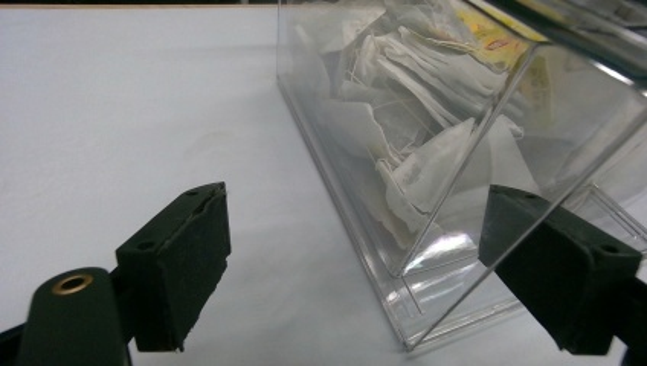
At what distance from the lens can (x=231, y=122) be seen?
0.20m

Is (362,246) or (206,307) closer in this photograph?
(206,307)

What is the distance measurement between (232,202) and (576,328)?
135 millimetres

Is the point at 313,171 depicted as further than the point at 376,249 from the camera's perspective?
Yes

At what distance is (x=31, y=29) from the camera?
0.24m

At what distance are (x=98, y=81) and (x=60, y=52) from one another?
0.05 metres

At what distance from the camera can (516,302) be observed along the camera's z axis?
0.466 ft

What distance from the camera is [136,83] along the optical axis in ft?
0.70

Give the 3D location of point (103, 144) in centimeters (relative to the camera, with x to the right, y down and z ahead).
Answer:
(-11.8, -2.1, 17.5)

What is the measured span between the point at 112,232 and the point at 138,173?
35 millimetres

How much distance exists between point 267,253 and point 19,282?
0.09 m

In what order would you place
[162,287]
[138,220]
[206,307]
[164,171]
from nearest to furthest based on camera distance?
[162,287] → [206,307] → [138,220] → [164,171]

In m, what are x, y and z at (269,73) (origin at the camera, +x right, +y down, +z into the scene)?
(-0.040, -0.079, 0.240)

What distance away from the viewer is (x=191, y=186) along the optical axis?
0.16 metres

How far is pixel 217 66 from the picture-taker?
0.24m

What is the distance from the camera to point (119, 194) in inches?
6.10

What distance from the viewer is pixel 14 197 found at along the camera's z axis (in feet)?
0.48

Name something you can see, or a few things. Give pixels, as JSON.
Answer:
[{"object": "yellow tag", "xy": [499, 41]}]
